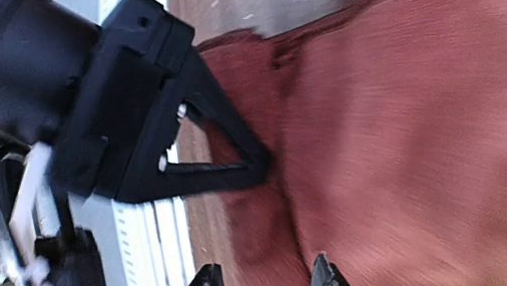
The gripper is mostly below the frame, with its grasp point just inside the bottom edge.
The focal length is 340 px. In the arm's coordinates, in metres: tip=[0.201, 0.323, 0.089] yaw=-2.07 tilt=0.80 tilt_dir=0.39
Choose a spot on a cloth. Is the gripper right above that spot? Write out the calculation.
Cloth: pixel (414, 114)
Spot straight below the gripper: (368, 215)
Offset right in the image ~ 0.023 m
Offset up in the image ~ 0.048 m
Image right, in the arm's axes = (cos(yaw), sin(yaw)) = (cos(-2.07), sin(-2.07)) = (-0.479, -0.878)
Image up, in the arm's axes = (-sin(yaw), cos(yaw)) = (0.878, -0.479)
Move = offset right * image right + offset up * image up = 0.023 * (-0.479, -0.878) + 0.048 * (0.878, -0.479) = (0.031, -0.043) m
Target = tip + move = (0.201, 0.323) + (0.031, -0.043) = (0.232, 0.280) m
Distance to move = sqrt(0.031**2 + (-0.043)**2) = 0.053 m
Lined up (within 0.02 m)? 0.053 >= 0.02, so no
